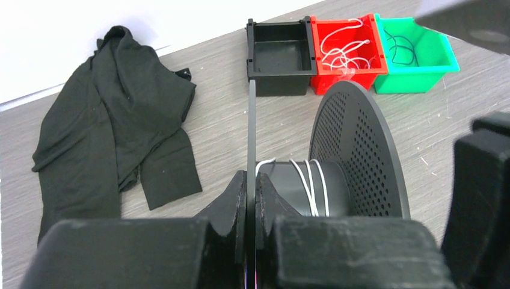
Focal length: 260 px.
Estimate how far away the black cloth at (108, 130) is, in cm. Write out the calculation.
Actual size ≈ 26.5 cm
Edge pixels: (39, 137), (181, 123)
Size in pixels = √((181 - 39)² + (137 - 123)²) = 143 px
Distance = focal length × actual size / size in pixels = 260 × 26.5 / 143 = 48.2 cm
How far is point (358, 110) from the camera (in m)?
0.158
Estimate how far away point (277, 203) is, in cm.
9.6
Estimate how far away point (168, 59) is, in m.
0.574
